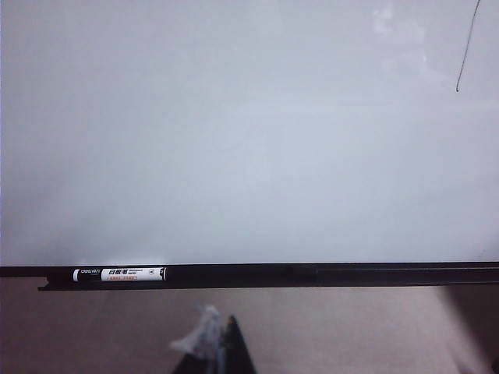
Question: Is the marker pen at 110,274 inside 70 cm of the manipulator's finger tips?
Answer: Yes.

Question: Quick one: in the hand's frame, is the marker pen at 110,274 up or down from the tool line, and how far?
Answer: Down 0.212 m.

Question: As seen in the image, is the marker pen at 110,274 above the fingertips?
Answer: Yes.

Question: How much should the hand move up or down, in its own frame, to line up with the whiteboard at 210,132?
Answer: Down 0.052 m.

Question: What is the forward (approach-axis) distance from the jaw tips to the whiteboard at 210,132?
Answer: 0.295 m.

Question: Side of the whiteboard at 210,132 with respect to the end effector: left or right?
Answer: Left.

